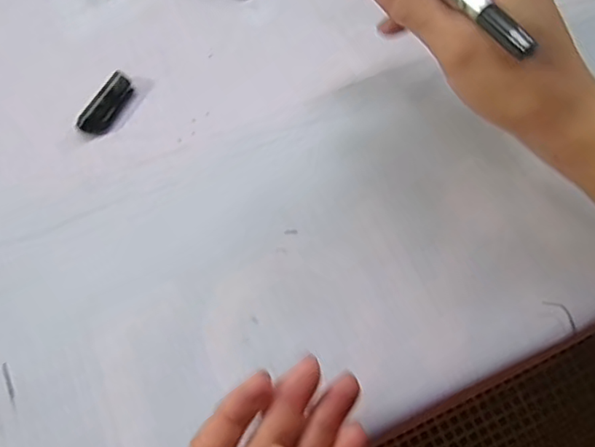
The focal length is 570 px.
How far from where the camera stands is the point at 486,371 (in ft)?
0.920

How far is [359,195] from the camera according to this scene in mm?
306

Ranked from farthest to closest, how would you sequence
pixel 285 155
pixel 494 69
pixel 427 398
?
pixel 285 155, pixel 427 398, pixel 494 69

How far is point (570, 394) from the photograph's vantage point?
412 millimetres

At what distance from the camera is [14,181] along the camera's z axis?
12.57 inches

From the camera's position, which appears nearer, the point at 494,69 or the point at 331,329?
the point at 494,69

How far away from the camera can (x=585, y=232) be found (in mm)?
293

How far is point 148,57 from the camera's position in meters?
0.341

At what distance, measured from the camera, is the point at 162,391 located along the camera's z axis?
28.4cm

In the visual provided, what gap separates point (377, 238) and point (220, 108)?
11.7cm

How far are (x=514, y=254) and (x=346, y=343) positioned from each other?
98 millimetres

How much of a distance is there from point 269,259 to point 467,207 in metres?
0.108

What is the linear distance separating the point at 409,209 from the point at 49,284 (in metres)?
0.191

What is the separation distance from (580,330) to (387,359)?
0.317ft

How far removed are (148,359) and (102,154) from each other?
0.117 metres

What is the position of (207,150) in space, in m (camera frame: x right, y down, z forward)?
(-0.051, -0.041, 0.322)

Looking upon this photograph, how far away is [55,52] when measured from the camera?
34.3 cm

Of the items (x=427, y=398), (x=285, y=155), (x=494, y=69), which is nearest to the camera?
(x=494, y=69)

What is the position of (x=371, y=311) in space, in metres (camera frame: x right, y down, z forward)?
(0.037, 0.043, 0.291)

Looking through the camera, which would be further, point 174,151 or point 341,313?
point 174,151

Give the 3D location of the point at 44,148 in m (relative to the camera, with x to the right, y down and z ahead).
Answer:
(-0.143, -0.043, 0.325)

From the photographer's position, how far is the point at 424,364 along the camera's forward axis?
281 mm

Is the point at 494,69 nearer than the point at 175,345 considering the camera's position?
Yes
